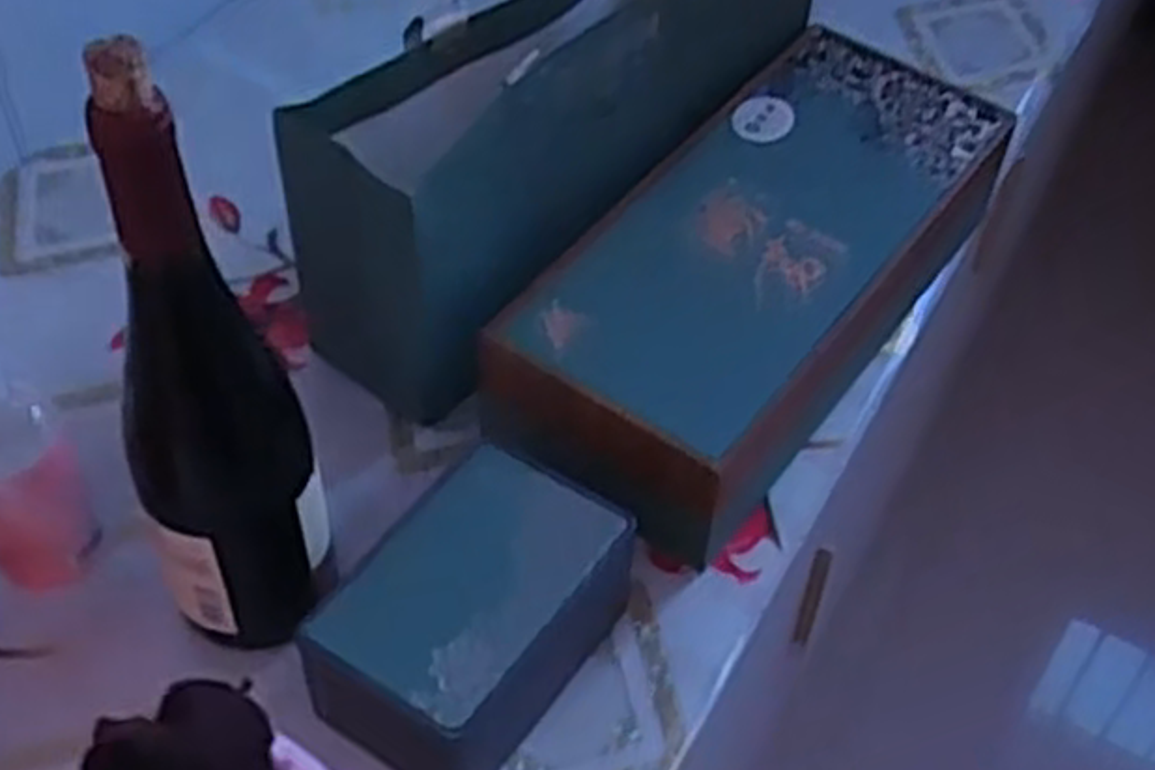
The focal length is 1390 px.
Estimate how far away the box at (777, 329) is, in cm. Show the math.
Endpoints: (901, 60), (570, 479)
Actual size ≈ 31.7 cm
Size in the image = √((901 - 570)² + (479 - 60)²) = 534 px
Distance from the camera = focal length · actual size / size in the image = 1390 · 31.7 / 534 = 82.5 cm
